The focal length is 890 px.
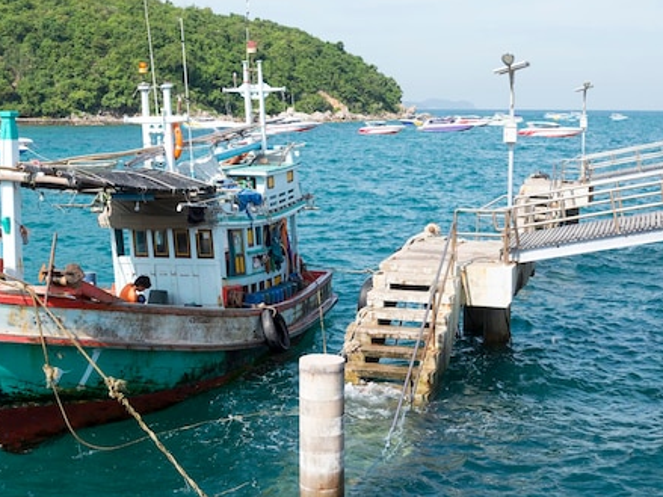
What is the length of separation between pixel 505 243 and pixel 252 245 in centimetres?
583

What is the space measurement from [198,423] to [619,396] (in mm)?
8655

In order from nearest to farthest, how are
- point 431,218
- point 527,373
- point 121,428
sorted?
1. point 121,428
2. point 527,373
3. point 431,218

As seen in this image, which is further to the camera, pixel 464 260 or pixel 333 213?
pixel 333 213

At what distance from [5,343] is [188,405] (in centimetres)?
426

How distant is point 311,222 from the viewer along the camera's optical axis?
43994 millimetres

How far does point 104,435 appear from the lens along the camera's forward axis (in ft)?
54.2

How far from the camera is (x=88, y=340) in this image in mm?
16043

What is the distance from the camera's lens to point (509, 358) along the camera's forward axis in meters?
20.9

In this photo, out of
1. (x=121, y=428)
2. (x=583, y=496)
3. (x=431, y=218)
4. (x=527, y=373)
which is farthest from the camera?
(x=431, y=218)

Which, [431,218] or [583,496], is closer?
[583,496]

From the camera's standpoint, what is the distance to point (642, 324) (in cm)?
2410

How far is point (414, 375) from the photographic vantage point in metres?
17.2

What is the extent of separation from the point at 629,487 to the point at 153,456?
8.06 m

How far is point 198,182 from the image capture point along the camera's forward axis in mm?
17608

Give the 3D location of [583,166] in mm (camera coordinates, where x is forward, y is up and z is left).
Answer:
(33461, 3056, -9450)

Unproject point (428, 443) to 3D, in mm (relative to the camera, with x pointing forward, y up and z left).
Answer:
(15752, -3449, -1710)

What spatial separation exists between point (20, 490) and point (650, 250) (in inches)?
1082

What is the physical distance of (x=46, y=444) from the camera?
16.1 m

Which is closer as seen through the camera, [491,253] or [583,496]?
[583,496]

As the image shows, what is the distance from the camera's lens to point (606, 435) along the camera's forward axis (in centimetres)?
1635

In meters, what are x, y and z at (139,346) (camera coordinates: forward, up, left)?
(16.85, -1.87, 3.65)

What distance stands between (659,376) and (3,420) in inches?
535
